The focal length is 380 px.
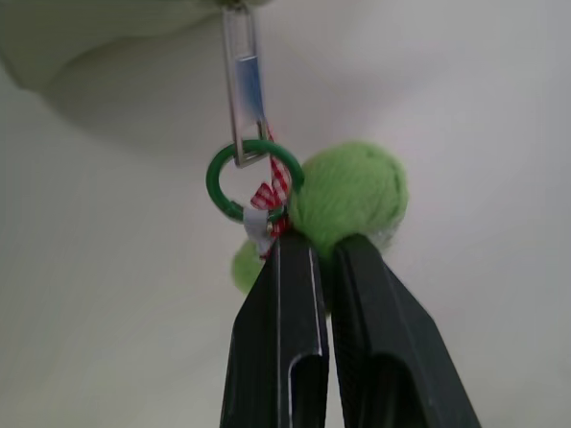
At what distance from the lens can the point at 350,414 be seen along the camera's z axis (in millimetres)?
69

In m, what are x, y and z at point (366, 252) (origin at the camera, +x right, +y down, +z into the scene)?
(0.017, 0.008, 0.079)

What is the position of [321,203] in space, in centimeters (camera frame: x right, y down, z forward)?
(0.8, -0.2, 8.6)

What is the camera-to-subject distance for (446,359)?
0.201 ft

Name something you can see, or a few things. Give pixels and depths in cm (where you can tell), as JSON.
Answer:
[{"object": "plush keychain", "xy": [353, 191], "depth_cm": 8.7}, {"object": "green ring", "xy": [252, 180]}]

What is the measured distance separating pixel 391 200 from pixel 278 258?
0.109 ft

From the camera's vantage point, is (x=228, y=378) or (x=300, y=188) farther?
(x=300, y=188)

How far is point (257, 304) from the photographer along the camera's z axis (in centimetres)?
6.7

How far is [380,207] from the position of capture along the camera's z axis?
0.090 meters

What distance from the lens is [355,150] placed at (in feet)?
0.293

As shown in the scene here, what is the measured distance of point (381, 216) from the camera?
0.090 metres

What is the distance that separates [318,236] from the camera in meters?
0.085

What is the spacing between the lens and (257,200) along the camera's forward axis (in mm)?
99

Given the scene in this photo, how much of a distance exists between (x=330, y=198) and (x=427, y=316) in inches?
1.28

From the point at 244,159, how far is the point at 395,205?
0.039 m
